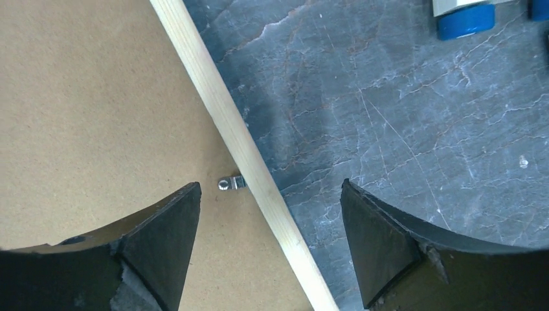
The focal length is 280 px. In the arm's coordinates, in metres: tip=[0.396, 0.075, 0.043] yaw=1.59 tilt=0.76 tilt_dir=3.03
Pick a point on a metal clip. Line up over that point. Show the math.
Metal clip: at (231, 183)
Where the gripper would land: (266, 178)
Offset right in the image ≈ -0.021 m
Offset up in the image ≈ -0.003 m
Image right, in the arm's axes = (cos(yaw), sin(yaw)) = (cos(1.59), sin(1.59)) = (-0.019, 1.000)
Image up, in the arm's axes = (-sin(yaw), cos(yaw)) = (-1.000, -0.019)
Move = offset right × image right + offset up × image up = -0.021 × (-0.019, 1.000) + (-0.003) × (-1.000, -0.019) = (0.003, -0.021) m
Goal = tip + move = (0.396, 0.075) + (0.003, -0.021) = (0.399, 0.054) m
Distance to move = √(0.003² + (-0.021)²) = 0.021 m
Lined up to begin with (within 0.02 m)? 0.021 ≥ 0.02, so no
